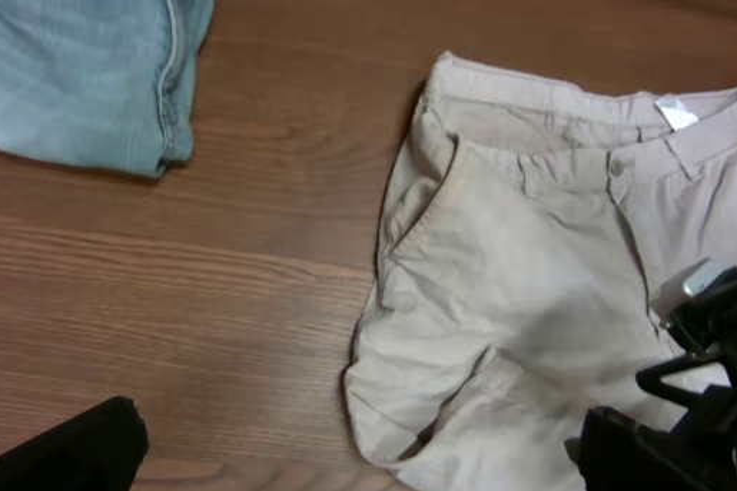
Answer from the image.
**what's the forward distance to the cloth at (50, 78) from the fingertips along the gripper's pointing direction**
Roughly 329mm

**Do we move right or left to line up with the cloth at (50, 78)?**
Left

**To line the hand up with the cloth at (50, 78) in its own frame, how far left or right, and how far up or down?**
254mm to the left / 39mm up

